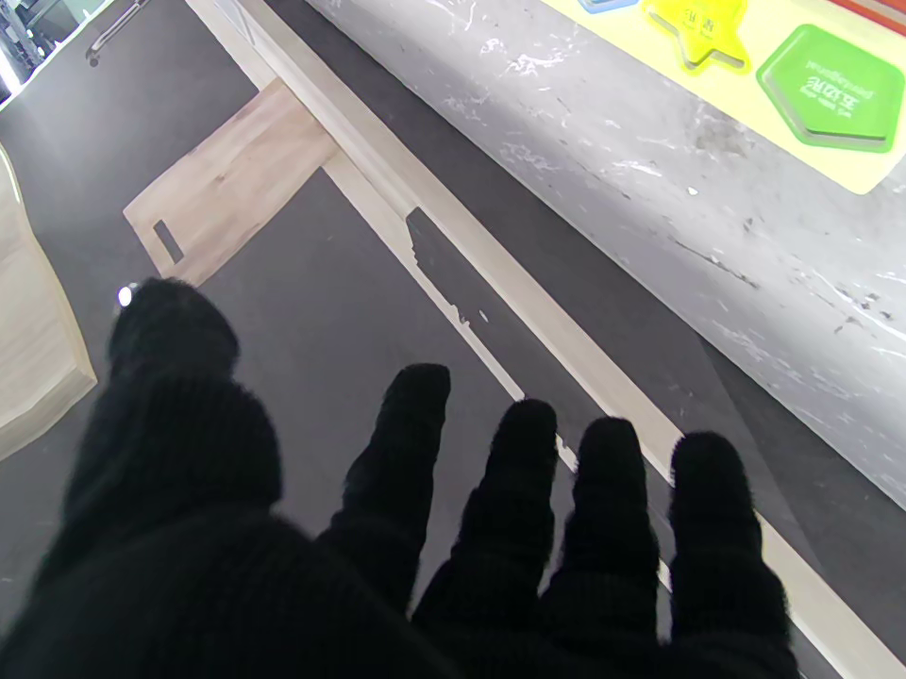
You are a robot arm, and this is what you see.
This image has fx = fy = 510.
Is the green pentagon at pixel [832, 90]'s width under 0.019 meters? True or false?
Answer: False
